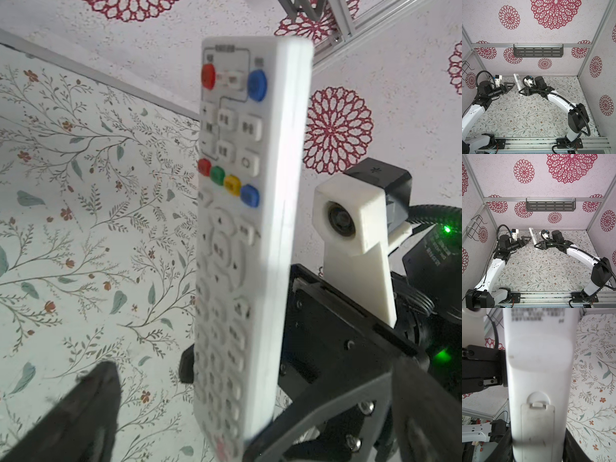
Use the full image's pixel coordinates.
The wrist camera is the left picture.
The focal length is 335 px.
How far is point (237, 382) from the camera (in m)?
0.135
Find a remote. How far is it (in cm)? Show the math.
Pixel: (250, 209)
Edges: (241, 455), (257, 37)
Span in the image = √((257 - 241)² + (455 - 37)²) = 418 px
Real span ≈ 15.1 cm
Depth = focal length · real span / span in the image = 335 · 15.1 / 418 = 12.1 cm
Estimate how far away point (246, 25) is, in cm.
68.6
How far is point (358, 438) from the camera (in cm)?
16.8
